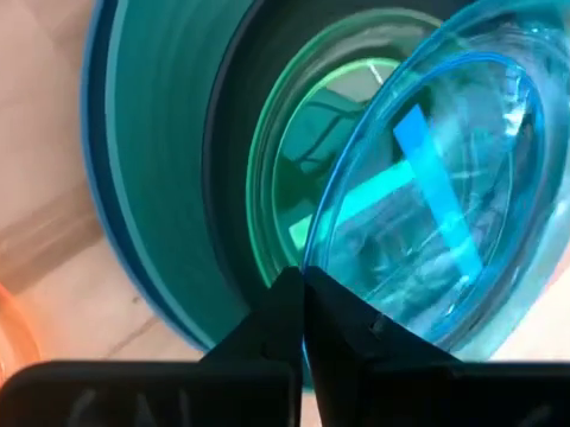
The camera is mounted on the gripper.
the surface at x=192, y=271 z distance from camera: 6.4 inches.
depth to the surface at x=52, y=189: 6.0 inches.
the surface at x=252, y=61 range from camera: 5.8 inches.
depth to the surface at x=166, y=180: 6.3 inches.
lens-to-surface at x=64, y=223 distance: 6.1 inches.
